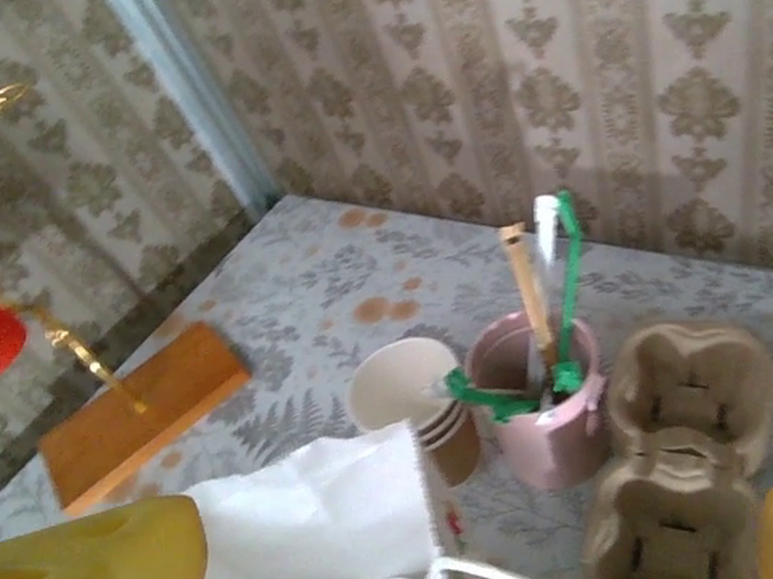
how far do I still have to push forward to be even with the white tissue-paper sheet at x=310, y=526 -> about 0.142 meters
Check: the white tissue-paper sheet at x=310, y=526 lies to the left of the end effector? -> yes
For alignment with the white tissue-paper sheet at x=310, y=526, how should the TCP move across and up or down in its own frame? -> left: 0.074 meters, down: 0.148 meters
